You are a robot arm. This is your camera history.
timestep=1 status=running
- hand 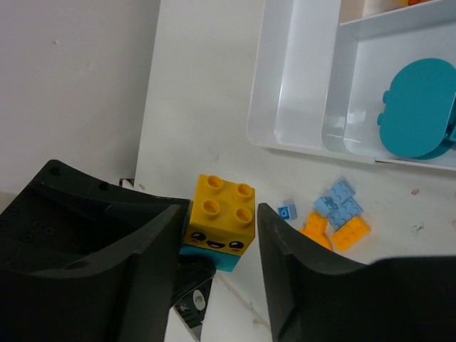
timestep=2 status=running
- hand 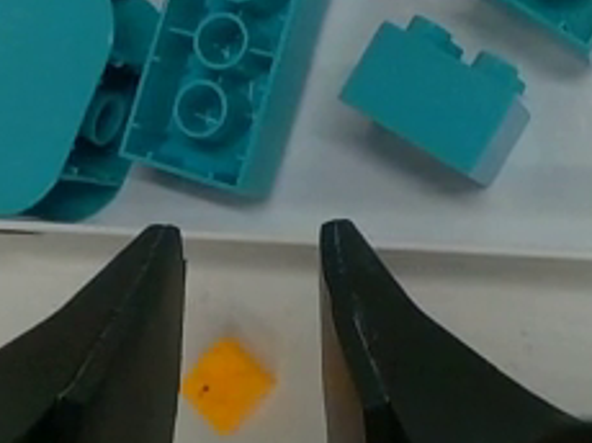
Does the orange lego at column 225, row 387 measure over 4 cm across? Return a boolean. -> false
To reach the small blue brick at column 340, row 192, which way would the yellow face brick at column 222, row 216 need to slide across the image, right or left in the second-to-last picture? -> right
